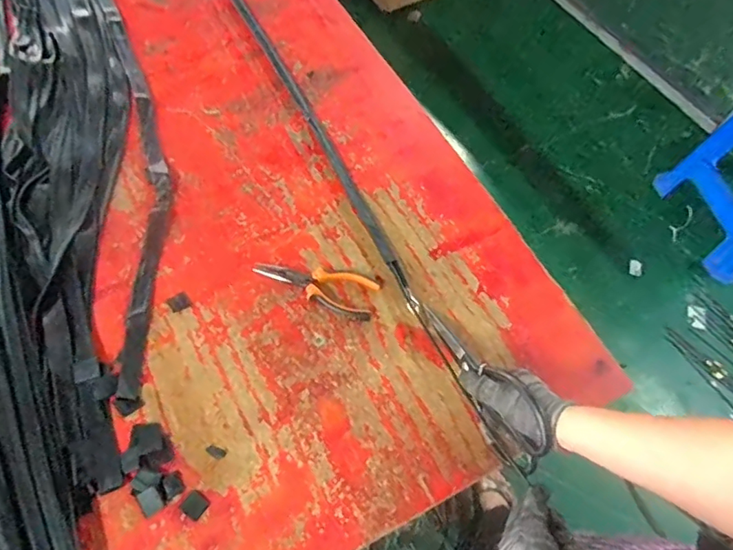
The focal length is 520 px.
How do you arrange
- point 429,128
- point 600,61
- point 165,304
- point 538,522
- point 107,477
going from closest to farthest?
point 538,522
point 107,477
point 165,304
point 429,128
point 600,61

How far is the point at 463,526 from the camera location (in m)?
1.209

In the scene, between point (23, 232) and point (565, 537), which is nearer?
point (565, 537)

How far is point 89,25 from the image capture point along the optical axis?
35.44 inches

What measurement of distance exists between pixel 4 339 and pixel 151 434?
217mm

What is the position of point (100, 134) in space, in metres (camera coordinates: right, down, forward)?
(-0.409, -0.215, 0.789)

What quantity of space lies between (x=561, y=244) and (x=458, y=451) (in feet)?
3.993

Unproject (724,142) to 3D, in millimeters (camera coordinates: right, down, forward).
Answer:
(1015, -374, 1556)

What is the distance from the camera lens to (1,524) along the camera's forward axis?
499 mm

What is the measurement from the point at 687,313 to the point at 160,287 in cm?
150.9

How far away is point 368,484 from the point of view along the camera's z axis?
577 millimetres

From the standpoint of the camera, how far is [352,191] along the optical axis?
761 millimetres

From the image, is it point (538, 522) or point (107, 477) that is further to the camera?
point (107, 477)

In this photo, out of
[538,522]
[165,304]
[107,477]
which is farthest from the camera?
[165,304]

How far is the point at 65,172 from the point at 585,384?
0.767 m

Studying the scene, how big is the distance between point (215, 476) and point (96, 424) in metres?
0.151

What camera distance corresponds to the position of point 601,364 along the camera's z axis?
66.7 cm

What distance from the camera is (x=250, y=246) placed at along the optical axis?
2.327 ft

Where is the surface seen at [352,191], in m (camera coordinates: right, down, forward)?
(-0.022, -0.121, 0.761)

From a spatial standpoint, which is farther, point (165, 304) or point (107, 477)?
point (165, 304)

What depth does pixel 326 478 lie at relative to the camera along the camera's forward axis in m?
0.577

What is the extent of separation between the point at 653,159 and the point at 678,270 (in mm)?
411

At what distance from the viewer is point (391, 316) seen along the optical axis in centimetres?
67.4
